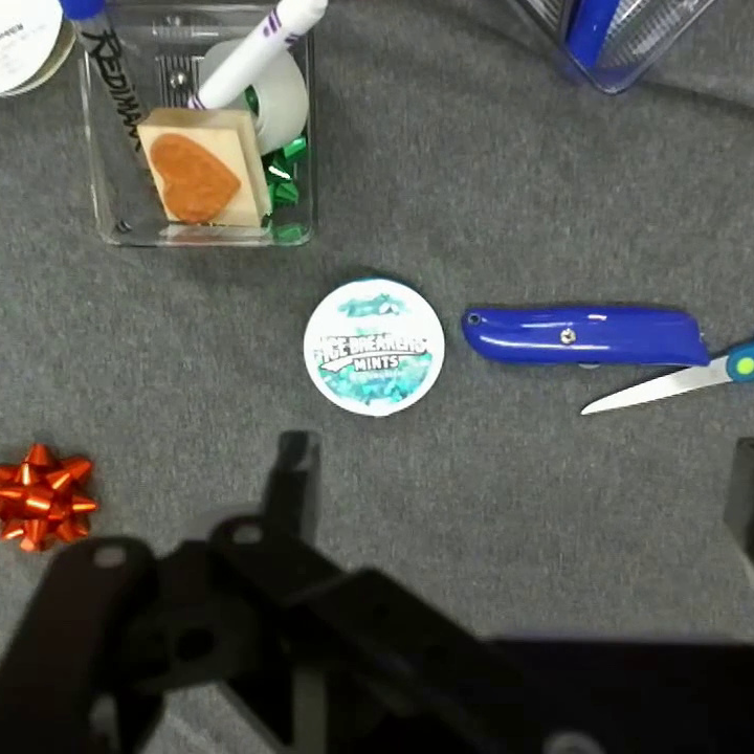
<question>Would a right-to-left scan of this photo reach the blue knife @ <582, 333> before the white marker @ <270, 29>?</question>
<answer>yes</answer>
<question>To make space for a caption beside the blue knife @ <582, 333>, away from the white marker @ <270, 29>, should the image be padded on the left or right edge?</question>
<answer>right</answer>
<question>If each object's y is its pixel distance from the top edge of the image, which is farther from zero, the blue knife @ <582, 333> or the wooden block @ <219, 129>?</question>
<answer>the blue knife</answer>
